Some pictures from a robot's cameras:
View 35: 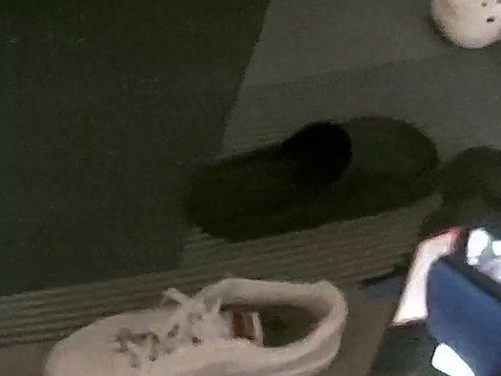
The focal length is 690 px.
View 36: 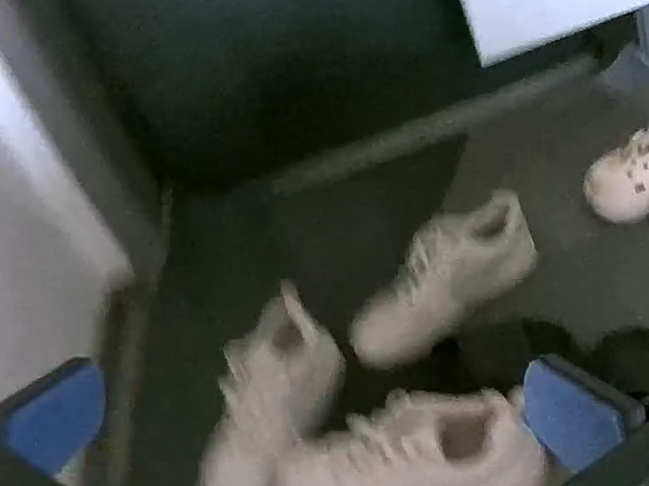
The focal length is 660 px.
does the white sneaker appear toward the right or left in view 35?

Left

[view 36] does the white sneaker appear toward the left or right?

Right

